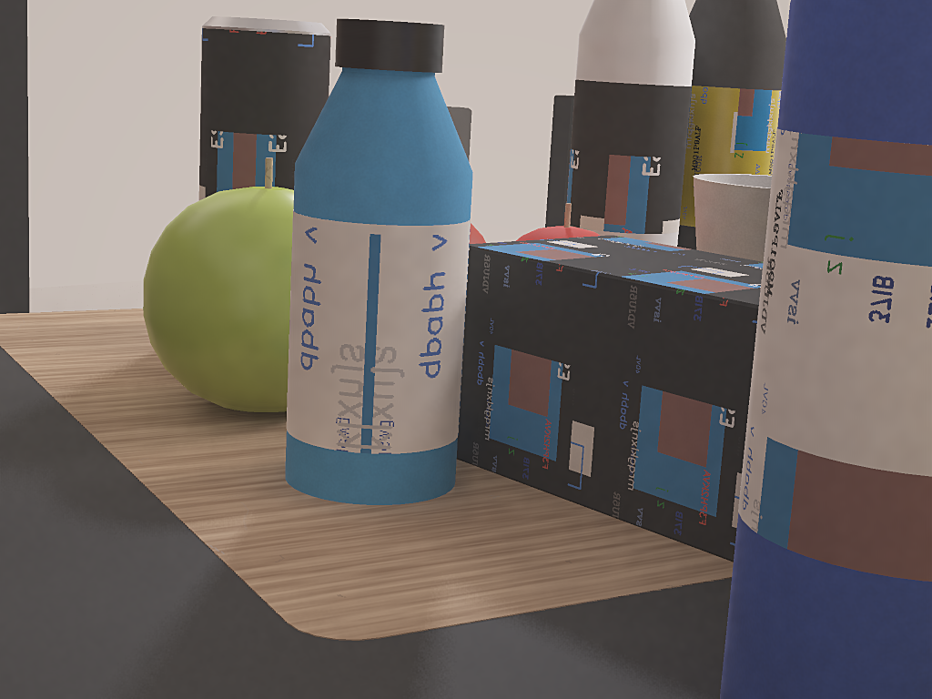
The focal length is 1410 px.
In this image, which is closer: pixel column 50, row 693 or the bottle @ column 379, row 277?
pixel column 50, row 693
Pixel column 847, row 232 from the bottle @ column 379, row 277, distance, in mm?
165
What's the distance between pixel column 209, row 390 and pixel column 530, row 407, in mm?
114
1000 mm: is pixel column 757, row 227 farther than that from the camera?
no
